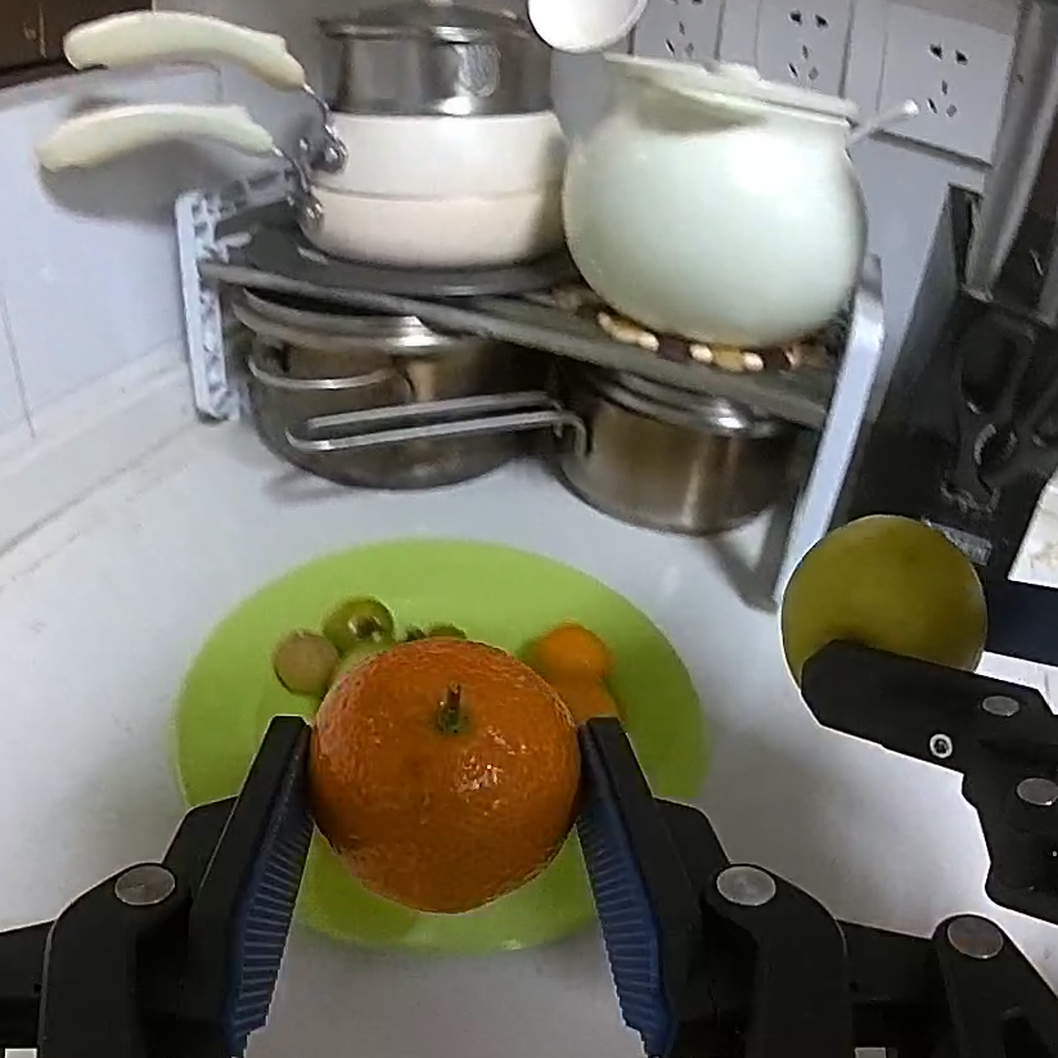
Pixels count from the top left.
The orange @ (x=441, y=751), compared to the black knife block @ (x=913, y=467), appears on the left side in the image.
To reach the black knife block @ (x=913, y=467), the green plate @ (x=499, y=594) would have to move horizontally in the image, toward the right.
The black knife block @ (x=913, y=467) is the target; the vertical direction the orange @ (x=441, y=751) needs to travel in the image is up.
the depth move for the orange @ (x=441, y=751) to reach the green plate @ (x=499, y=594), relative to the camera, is farther
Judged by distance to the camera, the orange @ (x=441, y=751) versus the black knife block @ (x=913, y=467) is closer.
